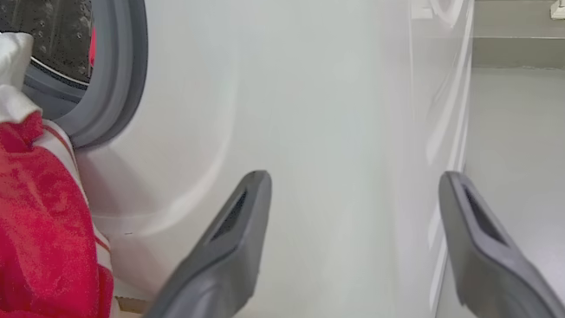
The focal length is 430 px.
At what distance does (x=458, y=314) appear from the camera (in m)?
0.47

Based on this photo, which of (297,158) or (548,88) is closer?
(297,158)

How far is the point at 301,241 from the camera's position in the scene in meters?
0.26

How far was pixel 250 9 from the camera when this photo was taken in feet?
0.55

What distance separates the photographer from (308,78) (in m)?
0.18

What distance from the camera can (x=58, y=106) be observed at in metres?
0.38

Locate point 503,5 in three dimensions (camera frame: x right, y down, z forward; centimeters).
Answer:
(53.3, -36.9, 92.4)

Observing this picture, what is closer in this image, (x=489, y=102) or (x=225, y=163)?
(x=225, y=163)

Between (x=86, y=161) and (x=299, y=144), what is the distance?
0.21 metres

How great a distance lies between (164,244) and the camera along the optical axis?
1.102ft

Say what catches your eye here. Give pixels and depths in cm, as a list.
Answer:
- washing machine (306, 63): 17.3 cm

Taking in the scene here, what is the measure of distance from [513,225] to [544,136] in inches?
9.02

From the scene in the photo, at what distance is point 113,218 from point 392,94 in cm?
28.4

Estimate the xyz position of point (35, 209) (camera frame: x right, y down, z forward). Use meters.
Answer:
(-0.165, 0.033, 0.308)

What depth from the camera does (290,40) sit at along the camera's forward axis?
0.17 metres

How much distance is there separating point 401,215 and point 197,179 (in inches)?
5.31

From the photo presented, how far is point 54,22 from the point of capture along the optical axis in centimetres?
53.8

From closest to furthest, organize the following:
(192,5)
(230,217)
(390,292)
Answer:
1. (230,217)
2. (192,5)
3. (390,292)
